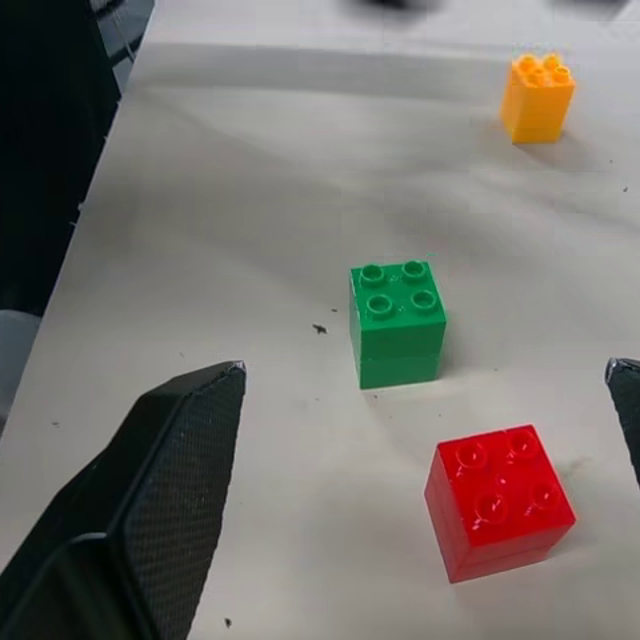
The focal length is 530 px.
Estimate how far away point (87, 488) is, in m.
0.060
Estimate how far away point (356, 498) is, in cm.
17.0
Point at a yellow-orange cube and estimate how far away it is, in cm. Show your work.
Pixel: (539, 95)
Edges: (505, 92), (568, 107)
Size in the image = √((568 − 505)² + (107 − 92)²) = 65 px
Physical size ≈ 3.8 cm
Distance from the camera = focal length × physical size ÷ size in the image = 530 × 3.8 ÷ 65 = 31.0 cm
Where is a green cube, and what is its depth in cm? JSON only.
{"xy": [399, 326], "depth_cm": 17.5}
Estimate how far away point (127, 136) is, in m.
0.302
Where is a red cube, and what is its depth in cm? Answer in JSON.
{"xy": [499, 500], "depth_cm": 13.7}
